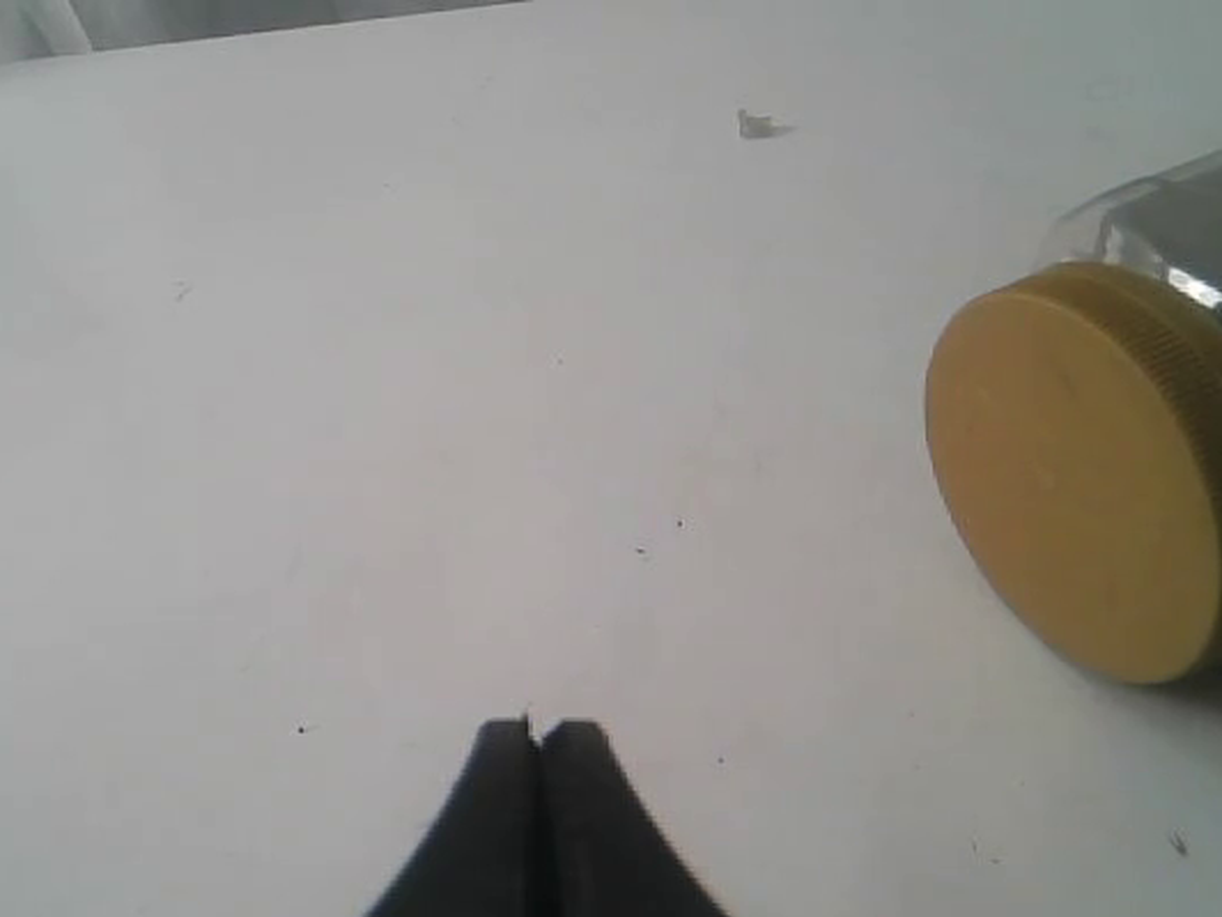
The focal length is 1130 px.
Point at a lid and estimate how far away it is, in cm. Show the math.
Pixel: (1092, 403)
Edge pixels: (1094, 265), (1094, 667)
Span in pixels = 667 - 265 = 402 px
Actual span ≈ 8.6 cm
Depth = focal length × actual span / span in pixels = 1130 × 8.6 / 402 = 24.2 cm
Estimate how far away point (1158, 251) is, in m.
0.233
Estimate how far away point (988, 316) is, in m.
0.245
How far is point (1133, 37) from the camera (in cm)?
51.8
